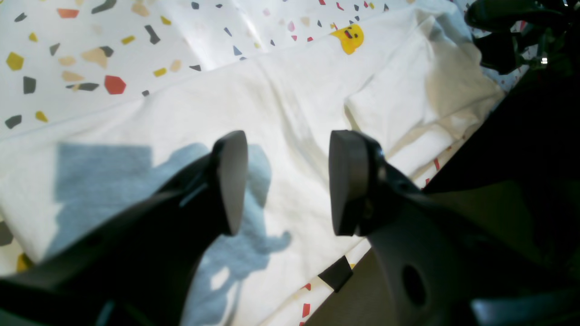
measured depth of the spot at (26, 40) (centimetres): 15.2
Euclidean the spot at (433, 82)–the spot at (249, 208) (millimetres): 279
